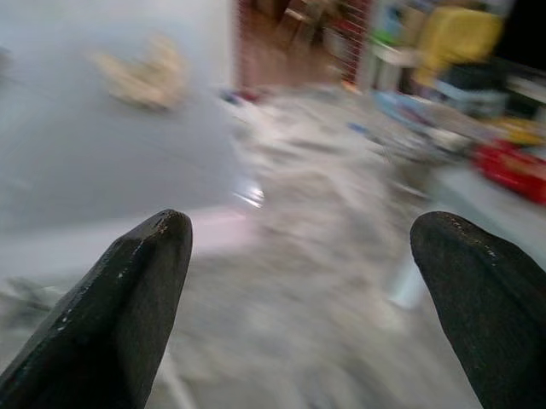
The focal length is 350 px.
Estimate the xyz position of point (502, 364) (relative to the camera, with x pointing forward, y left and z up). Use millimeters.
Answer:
(65, -44, -31)

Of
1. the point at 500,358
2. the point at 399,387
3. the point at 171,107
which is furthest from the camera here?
the point at 399,387

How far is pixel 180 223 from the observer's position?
90mm

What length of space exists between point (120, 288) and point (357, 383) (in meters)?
0.965

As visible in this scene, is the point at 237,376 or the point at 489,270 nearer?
the point at 489,270

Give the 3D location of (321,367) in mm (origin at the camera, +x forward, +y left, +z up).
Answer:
(912, -130, -443)

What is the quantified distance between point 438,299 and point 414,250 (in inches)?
0.67

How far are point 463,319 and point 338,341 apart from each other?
38.35 inches

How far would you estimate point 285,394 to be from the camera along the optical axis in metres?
0.863

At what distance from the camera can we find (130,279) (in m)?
0.064

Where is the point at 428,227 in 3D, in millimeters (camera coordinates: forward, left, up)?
(91, -41, -7)

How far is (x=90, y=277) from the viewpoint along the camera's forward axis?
6.5cm

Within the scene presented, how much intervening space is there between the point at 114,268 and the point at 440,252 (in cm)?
7.5

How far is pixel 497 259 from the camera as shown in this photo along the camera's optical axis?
6.9 cm

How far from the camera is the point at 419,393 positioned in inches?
33.77

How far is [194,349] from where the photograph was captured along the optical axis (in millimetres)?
955

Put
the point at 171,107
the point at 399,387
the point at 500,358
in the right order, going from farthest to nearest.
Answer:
the point at 399,387
the point at 171,107
the point at 500,358

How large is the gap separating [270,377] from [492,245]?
3.079 feet

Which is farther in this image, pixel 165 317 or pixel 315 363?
pixel 315 363

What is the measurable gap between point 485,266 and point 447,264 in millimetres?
14

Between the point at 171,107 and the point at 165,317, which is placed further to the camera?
the point at 171,107

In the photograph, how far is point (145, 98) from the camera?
443mm

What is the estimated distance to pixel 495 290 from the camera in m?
0.067
